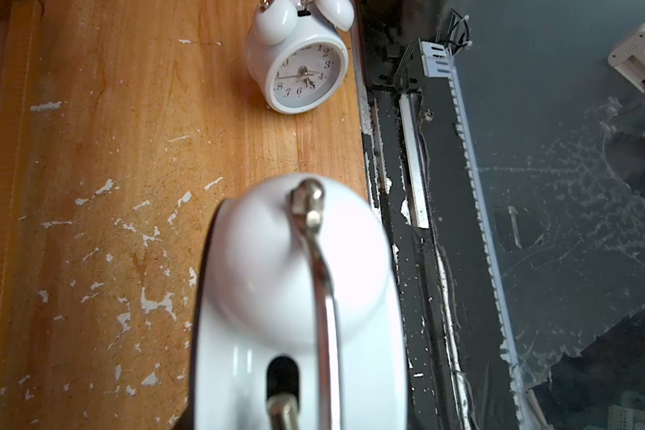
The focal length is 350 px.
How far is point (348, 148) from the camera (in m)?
0.352
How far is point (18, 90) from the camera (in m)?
0.281
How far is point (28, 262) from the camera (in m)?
0.266
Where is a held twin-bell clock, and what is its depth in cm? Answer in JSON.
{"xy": [298, 351], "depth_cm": 6.4}
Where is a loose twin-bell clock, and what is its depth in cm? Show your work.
Position in the image: (298, 57)
Opposite edges: (249, 33), (345, 45)
Size in pixels = √((345 - 249)² + (45 - 33)²) = 97 px
Real size ≈ 8.0 cm
Distance from the camera = focal length × real size / size in pixels = 350 × 8.0 / 97 = 28.9 cm
